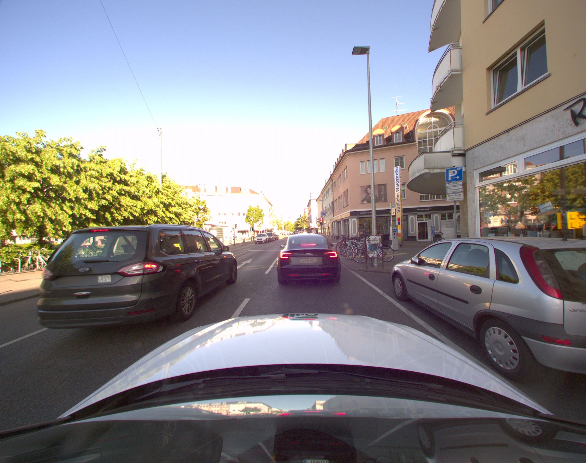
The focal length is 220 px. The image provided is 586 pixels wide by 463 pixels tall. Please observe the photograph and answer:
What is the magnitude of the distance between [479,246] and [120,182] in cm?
1885

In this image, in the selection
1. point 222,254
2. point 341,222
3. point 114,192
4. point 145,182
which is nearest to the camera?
point 222,254

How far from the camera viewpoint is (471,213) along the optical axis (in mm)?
8380

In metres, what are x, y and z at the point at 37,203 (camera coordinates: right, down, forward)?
(-11.89, -1.21, 10.04)

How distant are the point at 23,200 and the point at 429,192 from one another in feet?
69.7

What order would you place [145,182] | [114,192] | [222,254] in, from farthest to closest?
[145,182] → [114,192] → [222,254]

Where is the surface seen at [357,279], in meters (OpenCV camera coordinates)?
(1.85, 1.50, 6.74)

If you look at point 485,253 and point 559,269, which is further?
point 485,253

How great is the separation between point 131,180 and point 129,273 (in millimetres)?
15644

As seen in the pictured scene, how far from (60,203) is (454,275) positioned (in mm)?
16768

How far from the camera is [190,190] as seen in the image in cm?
7581

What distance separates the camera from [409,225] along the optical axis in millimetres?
25008

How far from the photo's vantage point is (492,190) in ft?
26.9

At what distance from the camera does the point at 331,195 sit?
4158cm

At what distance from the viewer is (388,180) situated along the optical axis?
25.8 meters

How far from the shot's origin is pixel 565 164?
5419 millimetres

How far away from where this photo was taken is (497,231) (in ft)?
26.9

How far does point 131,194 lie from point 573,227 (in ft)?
69.4

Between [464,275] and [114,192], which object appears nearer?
[464,275]

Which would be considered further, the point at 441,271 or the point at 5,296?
the point at 5,296

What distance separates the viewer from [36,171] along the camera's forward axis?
9.97m

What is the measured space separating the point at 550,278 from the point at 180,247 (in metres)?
5.11

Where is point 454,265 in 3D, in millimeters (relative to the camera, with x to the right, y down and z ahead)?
(2303, 517, 3215)
